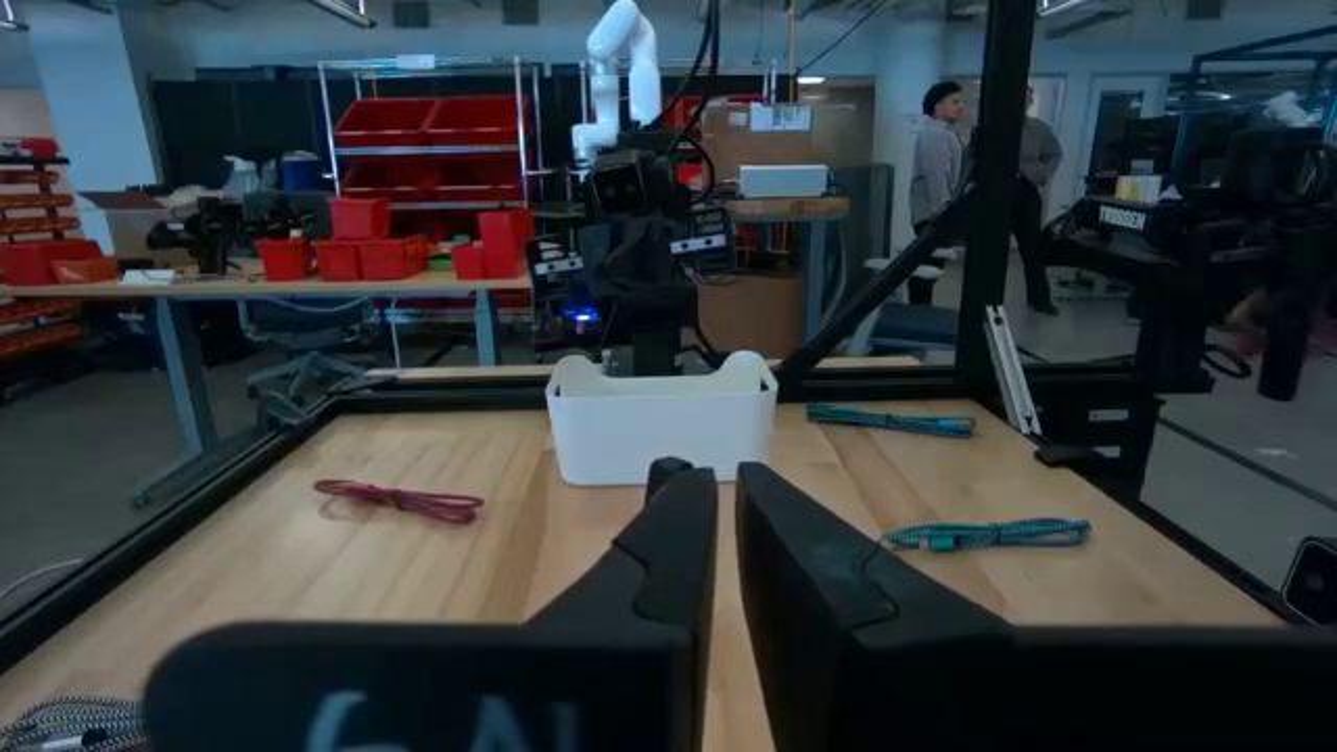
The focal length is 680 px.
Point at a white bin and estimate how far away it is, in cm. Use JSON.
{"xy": [698, 418], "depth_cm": 55.5}
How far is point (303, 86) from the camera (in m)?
4.130
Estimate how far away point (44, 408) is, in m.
3.358
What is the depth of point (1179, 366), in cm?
78.8
